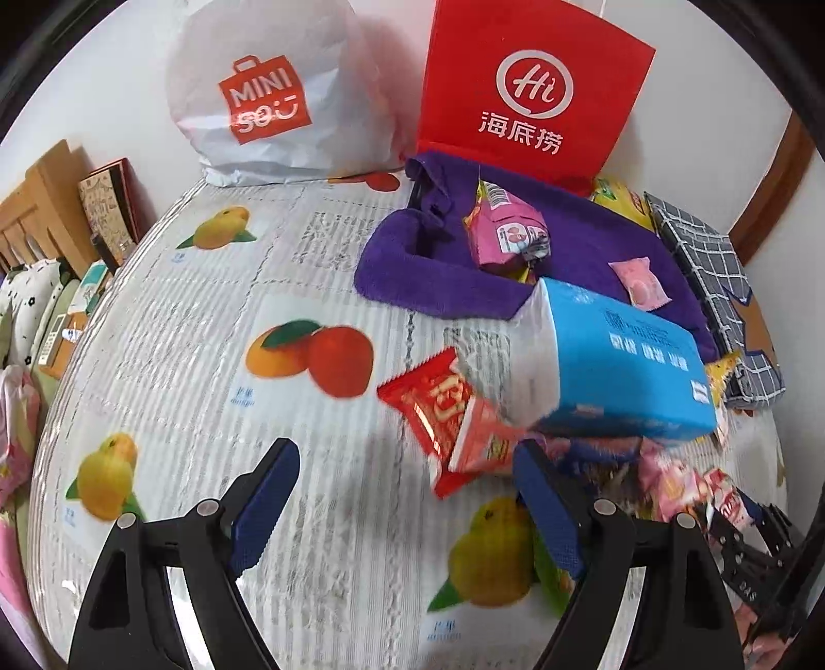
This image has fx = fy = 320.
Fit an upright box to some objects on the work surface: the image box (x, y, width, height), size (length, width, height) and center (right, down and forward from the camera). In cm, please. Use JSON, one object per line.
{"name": "red snack packet", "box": [377, 347, 100, 151], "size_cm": [7.0, 4.9, 2.2], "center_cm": [1.7, 4.7, 16.6]}

